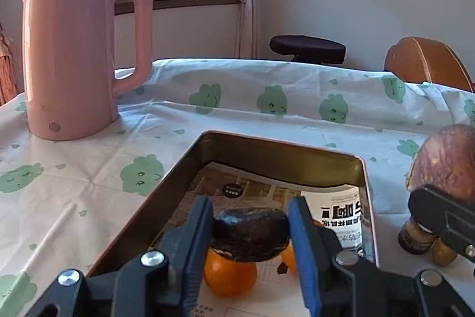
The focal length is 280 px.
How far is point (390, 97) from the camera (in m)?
0.422
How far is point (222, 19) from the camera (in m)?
2.091
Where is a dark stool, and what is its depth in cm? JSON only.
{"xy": [307, 47], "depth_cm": 196.7}
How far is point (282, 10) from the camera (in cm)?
242.6
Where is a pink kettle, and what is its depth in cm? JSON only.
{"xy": [81, 56], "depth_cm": 29.6}
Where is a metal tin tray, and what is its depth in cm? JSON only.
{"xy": [286, 147], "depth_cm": 25.5}
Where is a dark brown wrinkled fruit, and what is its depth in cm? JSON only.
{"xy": [250, 233], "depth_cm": 11.2}
